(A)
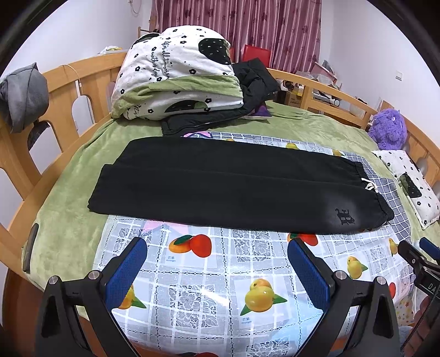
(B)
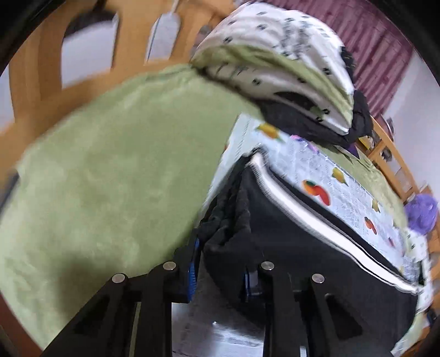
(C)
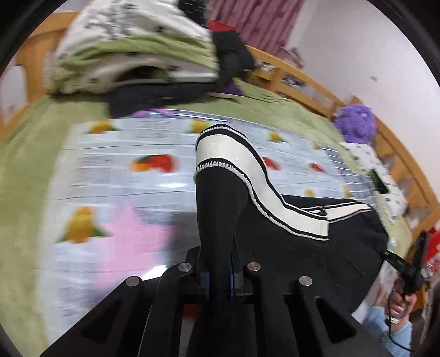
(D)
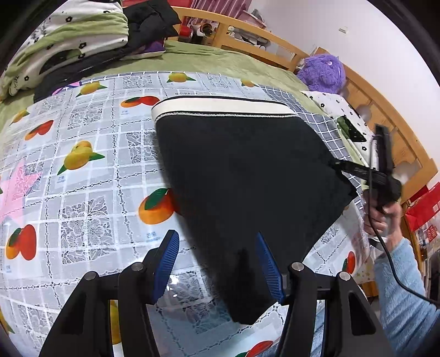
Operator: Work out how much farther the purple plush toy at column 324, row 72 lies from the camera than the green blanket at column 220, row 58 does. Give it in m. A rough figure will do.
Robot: 0.14
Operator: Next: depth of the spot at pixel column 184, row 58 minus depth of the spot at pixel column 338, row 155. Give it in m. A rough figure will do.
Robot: 0.08
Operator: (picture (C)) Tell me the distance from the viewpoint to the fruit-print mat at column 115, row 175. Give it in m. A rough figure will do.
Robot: 0.25
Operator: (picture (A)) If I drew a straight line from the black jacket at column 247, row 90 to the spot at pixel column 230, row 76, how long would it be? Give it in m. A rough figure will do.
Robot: 0.14
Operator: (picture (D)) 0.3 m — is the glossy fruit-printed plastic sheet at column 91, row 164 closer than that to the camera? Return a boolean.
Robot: True
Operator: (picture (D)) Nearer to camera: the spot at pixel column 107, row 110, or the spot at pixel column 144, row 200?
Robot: spot at pixel column 144, row 200
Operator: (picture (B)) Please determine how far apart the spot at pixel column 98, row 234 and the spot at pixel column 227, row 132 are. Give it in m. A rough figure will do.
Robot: 0.28
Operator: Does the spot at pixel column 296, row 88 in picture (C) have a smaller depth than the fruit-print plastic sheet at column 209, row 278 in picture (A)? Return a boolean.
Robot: False
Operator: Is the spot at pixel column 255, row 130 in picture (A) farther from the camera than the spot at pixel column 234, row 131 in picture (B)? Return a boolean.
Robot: True
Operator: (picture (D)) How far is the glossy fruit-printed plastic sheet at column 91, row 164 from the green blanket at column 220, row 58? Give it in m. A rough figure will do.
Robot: 0.79
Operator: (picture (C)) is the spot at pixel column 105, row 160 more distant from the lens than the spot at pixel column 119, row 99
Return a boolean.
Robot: False
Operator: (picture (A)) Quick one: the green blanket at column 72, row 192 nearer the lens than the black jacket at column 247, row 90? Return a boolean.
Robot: True
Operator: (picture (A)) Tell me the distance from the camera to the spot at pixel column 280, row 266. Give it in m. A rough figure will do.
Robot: 0.29
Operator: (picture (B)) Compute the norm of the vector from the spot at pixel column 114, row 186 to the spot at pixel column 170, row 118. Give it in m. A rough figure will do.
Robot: 0.18
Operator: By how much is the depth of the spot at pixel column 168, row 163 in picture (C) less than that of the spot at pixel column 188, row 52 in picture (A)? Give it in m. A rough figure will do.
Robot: 0.19
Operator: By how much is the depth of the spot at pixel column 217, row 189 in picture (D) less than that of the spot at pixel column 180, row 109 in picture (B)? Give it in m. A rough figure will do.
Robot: 0.17
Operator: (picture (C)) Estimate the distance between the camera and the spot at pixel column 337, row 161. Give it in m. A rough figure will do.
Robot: 0.62
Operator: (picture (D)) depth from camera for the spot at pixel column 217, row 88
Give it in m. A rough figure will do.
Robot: 0.42
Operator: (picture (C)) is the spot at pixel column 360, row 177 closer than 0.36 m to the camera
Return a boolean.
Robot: False
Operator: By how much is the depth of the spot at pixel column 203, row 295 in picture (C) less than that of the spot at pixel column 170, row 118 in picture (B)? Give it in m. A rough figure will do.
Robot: 0.23
